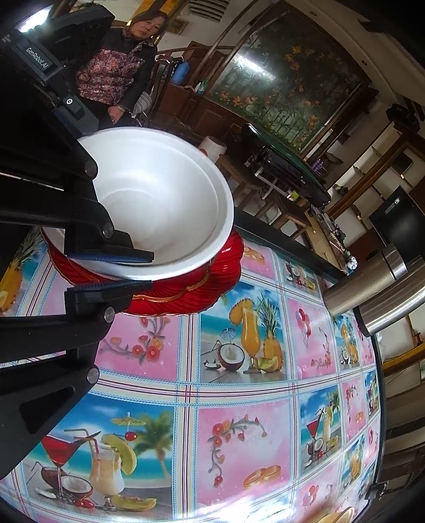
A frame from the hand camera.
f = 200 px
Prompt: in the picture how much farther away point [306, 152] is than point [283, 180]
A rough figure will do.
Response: 1.0 m

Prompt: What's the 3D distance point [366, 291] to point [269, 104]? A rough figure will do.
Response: 3.0 m

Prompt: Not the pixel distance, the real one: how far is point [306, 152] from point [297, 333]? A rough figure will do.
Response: 3.4 m

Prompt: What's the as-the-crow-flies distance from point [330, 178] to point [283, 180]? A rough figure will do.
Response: 1.9 m

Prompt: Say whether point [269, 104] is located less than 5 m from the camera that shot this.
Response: Yes

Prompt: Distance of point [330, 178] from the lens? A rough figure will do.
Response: 2.5 m

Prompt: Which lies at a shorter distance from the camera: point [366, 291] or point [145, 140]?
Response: Point [145, 140]

